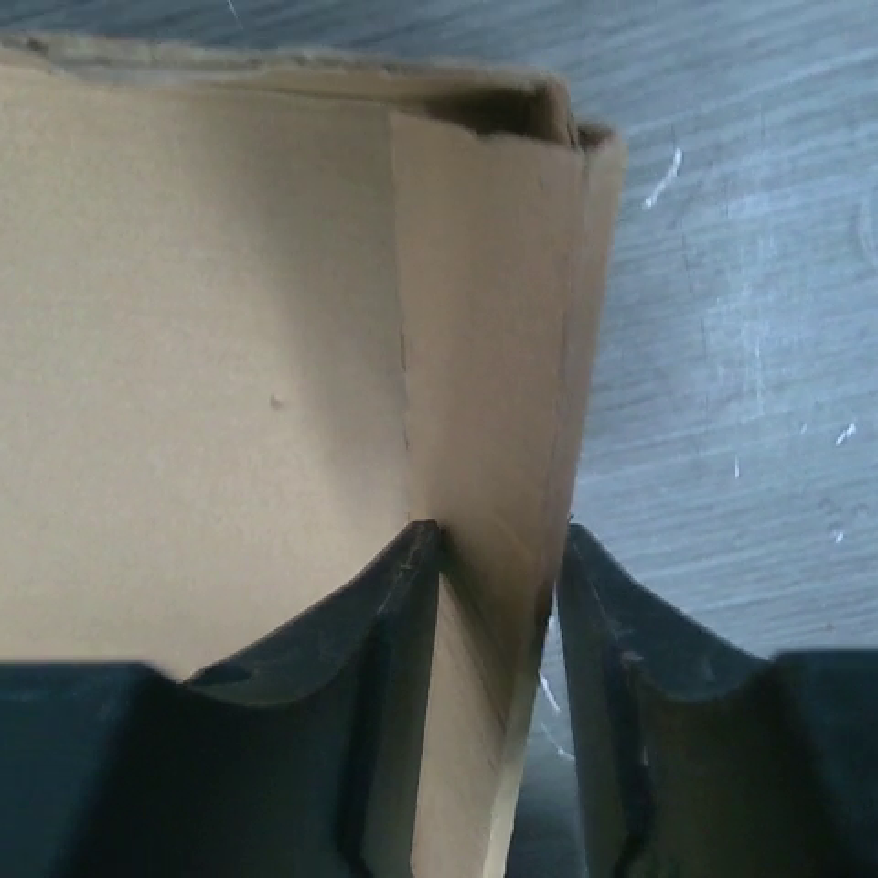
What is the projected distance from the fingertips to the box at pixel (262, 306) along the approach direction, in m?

0.037m

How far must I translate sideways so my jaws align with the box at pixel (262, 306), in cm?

left by 4.8cm

